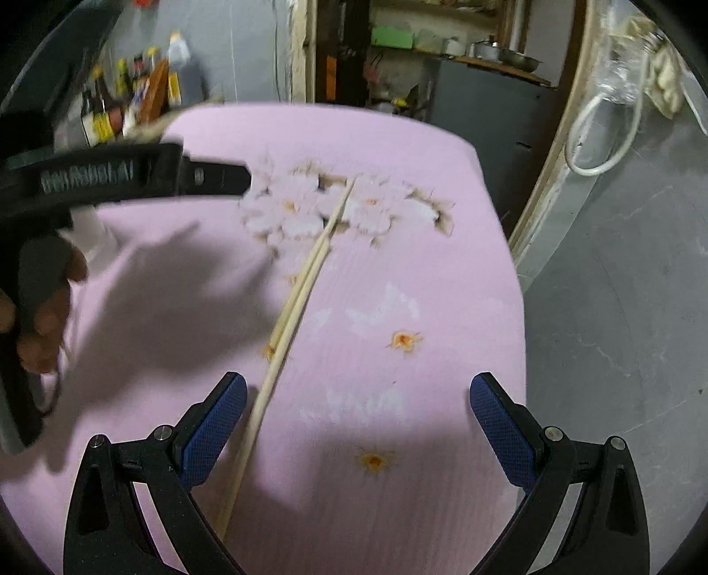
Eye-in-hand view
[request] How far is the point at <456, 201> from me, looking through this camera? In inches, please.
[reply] 9.1 inches.
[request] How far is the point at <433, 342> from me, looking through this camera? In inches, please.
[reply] 5.6 inches.
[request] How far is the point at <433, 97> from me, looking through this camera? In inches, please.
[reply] 29.1 inches.
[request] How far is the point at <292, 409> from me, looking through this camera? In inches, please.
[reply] 4.6 inches.
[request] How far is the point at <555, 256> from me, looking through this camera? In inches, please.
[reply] 27.3 inches.
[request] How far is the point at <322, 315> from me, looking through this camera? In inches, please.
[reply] 5.9 inches.
